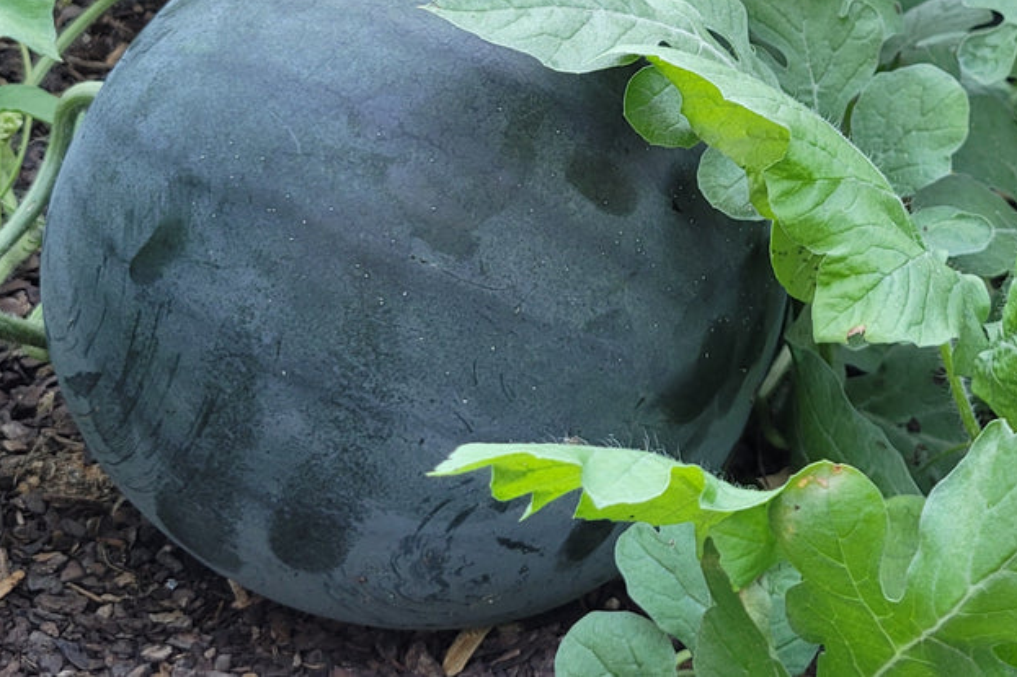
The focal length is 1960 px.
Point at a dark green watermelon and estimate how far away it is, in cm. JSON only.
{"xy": [382, 278], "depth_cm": 62.4}
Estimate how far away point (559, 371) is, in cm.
63.7
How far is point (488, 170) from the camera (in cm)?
63.3
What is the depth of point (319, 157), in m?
0.633
